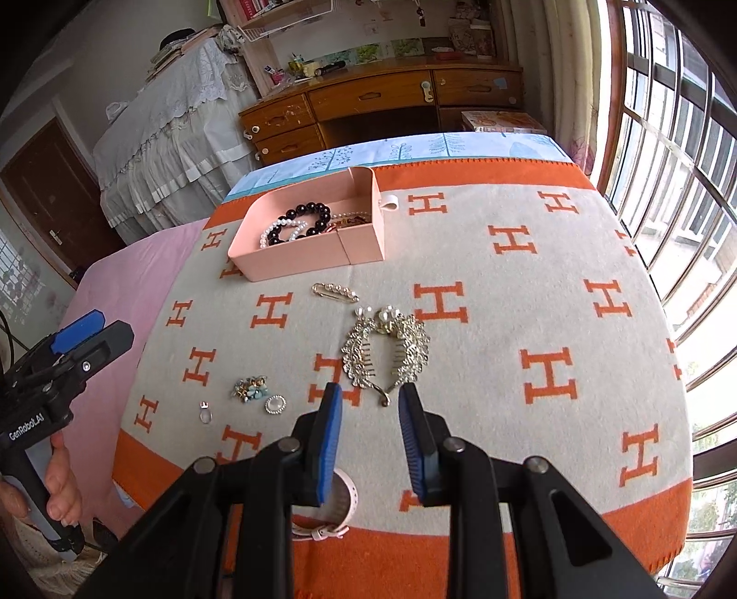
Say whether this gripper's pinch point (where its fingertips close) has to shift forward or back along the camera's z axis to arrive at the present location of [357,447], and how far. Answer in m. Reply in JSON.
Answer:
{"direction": "forward", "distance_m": 0.066}

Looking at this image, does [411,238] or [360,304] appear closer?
[360,304]

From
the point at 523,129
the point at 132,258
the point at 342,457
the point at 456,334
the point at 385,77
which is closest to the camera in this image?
the point at 342,457

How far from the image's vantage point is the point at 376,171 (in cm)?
39.1

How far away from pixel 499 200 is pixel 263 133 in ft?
3.845

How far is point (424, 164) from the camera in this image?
1.230 ft

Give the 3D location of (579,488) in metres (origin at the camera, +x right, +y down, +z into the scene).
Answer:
(0.150, 0.122, 0.131)

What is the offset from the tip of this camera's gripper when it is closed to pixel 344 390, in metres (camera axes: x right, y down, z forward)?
(-0.021, 0.022, 0.093)

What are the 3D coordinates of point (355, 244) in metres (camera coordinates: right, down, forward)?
(-0.013, -0.071, 0.270)

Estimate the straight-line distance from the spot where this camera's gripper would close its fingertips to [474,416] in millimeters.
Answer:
100

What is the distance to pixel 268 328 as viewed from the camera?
0.908 ft

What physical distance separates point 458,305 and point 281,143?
1.226 meters

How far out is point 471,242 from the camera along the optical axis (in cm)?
27.2

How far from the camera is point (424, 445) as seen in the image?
0.258 ft

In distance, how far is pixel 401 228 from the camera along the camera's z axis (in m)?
0.306

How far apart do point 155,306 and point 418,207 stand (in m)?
0.690

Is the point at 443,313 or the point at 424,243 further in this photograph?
the point at 424,243

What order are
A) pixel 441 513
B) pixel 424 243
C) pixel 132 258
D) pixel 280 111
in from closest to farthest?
pixel 441 513 < pixel 424 243 < pixel 132 258 < pixel 280 111

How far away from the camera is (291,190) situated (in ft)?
1.140

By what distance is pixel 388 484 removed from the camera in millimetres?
175

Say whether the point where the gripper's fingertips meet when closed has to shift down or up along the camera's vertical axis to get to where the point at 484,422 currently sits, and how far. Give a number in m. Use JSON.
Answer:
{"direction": "down", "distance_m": 0.039}

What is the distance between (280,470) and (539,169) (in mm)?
453

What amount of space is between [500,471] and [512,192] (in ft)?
1.124

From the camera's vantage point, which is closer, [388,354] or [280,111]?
[388,354]

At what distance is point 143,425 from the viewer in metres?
0.252

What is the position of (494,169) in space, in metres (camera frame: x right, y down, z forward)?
(0.180, -0.212, 0.335)

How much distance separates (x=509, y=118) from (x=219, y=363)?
3.230 feet
